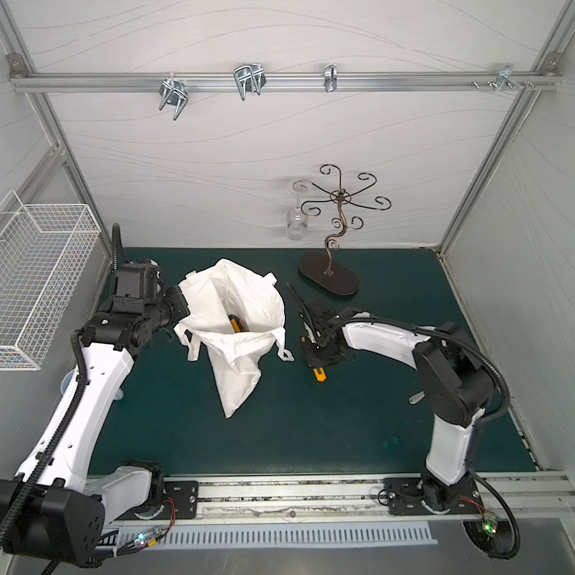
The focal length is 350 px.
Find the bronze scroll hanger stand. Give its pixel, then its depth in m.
(316, 269), 1.162 m
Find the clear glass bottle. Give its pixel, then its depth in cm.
(297, 222), 101.6 cm
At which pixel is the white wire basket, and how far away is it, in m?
(3, 305), 0.695 m
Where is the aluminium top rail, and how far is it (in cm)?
(493, 80), 80.4 cm
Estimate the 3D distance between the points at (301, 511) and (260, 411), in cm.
23.4
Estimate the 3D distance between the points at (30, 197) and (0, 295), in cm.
23.8
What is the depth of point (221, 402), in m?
0.874
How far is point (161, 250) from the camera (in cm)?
130.6
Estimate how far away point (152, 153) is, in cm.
99.5
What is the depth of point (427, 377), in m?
0.517
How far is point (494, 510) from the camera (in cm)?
75.6
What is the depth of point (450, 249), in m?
1.251
